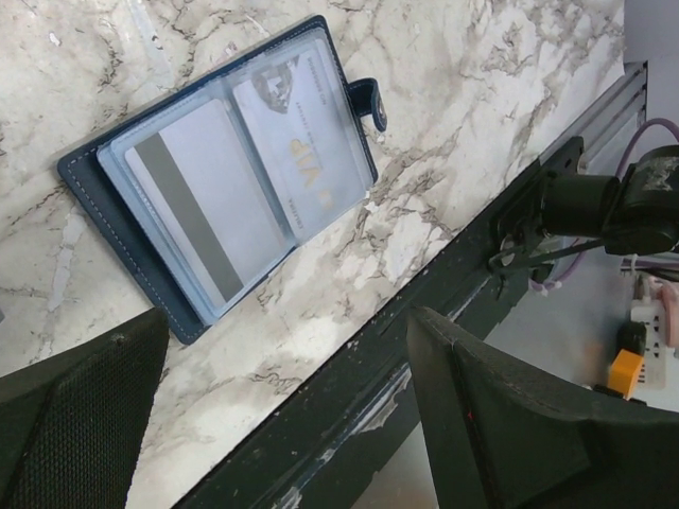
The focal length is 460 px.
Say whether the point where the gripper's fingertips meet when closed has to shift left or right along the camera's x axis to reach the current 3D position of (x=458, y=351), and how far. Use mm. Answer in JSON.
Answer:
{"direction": "right", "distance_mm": 44}

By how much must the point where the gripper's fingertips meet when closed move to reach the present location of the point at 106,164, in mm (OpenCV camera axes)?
(-74, -56, 26)

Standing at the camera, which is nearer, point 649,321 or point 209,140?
point 209,140

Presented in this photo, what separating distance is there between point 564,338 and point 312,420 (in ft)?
1.48

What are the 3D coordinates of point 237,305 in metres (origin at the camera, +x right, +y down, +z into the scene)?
(-0.056, 0.028, 0.245)

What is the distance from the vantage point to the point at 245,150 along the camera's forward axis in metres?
0.22

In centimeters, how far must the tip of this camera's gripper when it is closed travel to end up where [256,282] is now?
9.2

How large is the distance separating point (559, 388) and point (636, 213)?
38.0 centimetres

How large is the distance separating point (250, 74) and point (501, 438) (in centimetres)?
19.2

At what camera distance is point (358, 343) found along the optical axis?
32.5 cm

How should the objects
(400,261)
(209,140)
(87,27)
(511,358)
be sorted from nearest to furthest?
1. (511,358)
2. (87,27)
3. (209,140)
4. (400,261)

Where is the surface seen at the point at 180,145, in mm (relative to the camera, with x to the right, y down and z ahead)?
(-69, -47, 195)

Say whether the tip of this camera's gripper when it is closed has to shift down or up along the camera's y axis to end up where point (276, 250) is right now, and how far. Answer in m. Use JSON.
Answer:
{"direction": "up", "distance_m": 0.022}

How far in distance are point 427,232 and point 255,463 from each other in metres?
0.20

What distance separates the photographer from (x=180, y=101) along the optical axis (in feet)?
0.64

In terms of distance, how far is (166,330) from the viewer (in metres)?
0.14

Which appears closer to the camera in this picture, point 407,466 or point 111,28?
point 111,28

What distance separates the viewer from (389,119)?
30.7 cm

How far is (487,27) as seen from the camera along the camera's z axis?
37.0cm

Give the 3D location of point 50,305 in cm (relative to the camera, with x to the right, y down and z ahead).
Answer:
(-11.8, 2.1, 17.8)

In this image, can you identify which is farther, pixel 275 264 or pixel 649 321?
pixel 649 321

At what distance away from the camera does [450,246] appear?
0.39 metres

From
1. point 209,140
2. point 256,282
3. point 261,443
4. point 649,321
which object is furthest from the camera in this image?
point 649,321

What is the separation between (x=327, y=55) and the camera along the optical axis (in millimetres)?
242

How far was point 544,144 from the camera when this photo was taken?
48.2cm

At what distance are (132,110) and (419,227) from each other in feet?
0.73

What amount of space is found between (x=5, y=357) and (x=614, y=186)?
478mm
